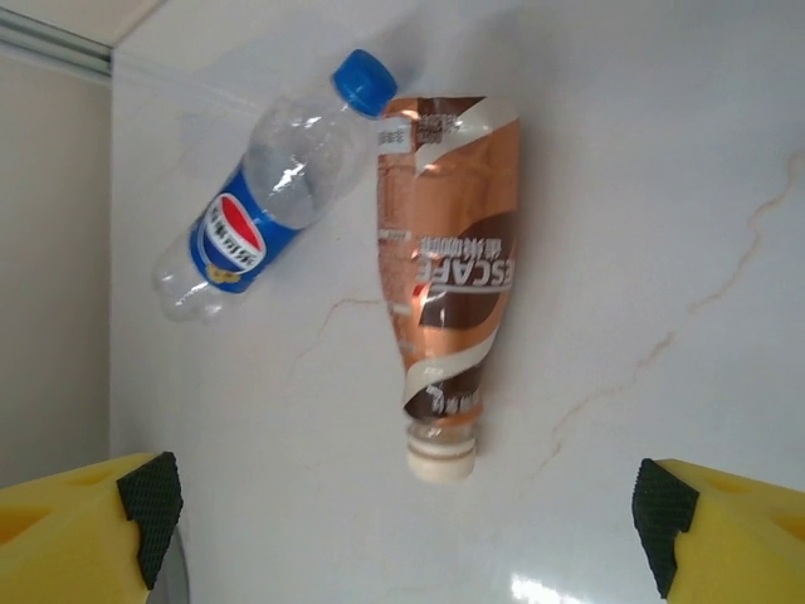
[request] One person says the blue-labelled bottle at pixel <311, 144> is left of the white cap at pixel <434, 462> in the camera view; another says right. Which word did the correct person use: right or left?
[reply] Left
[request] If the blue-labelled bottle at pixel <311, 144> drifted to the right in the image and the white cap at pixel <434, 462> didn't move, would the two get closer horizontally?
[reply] Yes
